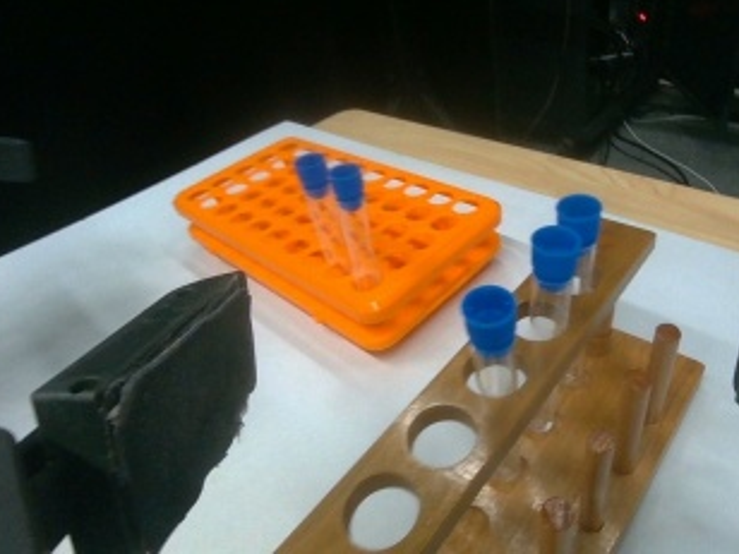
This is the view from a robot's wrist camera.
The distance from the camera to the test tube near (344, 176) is 24.7 cm.
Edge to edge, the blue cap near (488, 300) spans 1.5 cm.
